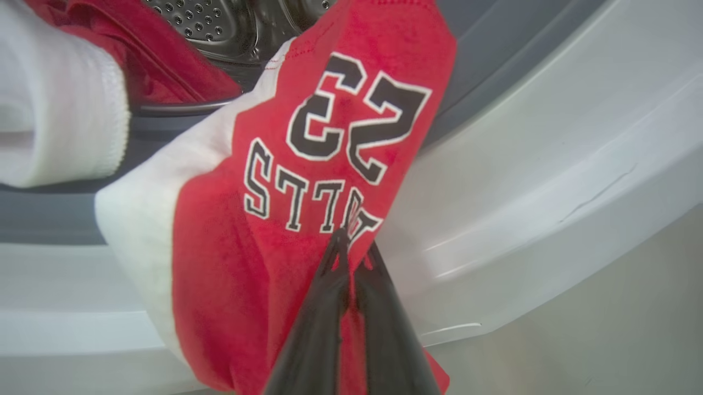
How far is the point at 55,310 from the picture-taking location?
153mm
